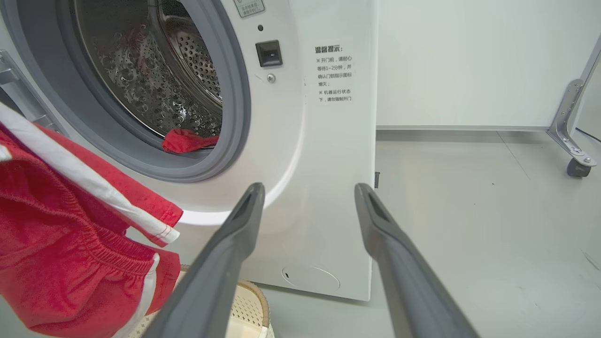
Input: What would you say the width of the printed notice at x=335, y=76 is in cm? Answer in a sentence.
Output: The span of the printed notice at x=335, y=76 from edge to edge is 3.3 cm.
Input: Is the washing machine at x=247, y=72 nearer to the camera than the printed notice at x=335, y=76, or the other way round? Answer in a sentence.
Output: Comparing how far the printed notice at x=335, y=76 and the washing machine at x=247, y=72 are from the camera, the nearer is the printed notice.
